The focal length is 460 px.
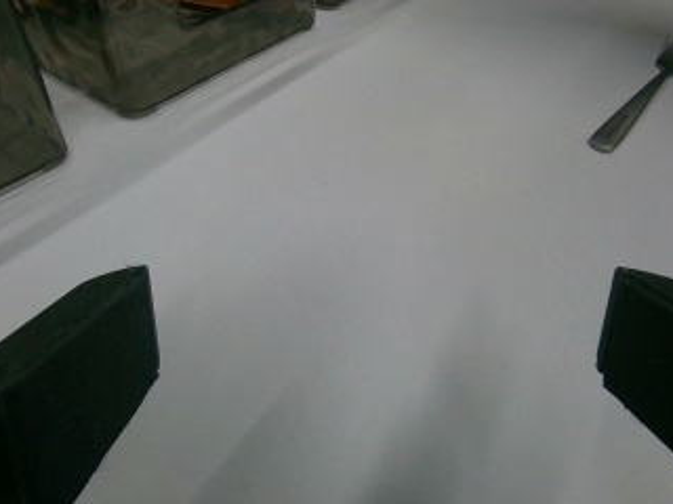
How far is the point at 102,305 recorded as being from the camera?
2.81 inches

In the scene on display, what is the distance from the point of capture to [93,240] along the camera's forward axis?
165 millimetres

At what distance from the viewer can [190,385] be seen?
0.440 ft

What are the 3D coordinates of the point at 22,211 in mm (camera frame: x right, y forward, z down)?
(-118, 170, -15)

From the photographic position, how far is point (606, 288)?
0.177 metres

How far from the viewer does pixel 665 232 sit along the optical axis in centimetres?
20.1

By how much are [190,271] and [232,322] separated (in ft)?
0.085

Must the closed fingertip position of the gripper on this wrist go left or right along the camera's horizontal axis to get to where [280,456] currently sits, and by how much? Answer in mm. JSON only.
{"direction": "left", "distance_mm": 25}

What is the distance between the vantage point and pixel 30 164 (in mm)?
178

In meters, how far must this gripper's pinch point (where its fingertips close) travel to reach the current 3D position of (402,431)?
0.049

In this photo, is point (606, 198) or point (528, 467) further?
point (606, 198)

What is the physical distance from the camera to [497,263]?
179mm

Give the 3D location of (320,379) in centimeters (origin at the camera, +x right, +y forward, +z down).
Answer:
(-0.5, 14.0, 3.9)

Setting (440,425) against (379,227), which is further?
(379,227)

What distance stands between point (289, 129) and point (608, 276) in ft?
0.505

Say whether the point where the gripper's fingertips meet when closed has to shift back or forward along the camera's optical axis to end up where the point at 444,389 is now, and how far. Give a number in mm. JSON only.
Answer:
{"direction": "forward", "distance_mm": 29}

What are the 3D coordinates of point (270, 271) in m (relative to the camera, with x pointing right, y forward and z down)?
(-0.024, 0.164, 0.007)

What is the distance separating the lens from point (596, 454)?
134 mm

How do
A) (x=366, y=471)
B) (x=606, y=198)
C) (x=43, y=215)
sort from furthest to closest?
(x=606, y=198), (x=43, y=215), (x=366, y=471)

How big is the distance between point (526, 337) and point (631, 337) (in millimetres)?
83

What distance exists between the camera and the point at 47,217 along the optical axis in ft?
0.555

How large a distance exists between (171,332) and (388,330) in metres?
0.070

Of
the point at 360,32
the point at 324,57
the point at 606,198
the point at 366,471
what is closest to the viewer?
the point at 366,471

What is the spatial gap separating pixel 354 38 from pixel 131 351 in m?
0.266

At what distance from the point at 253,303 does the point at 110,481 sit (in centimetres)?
6.4

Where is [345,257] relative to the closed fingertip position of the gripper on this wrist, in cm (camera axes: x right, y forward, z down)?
(-0.6, 5.9, -0.6)

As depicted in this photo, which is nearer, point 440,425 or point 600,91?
point 440,425
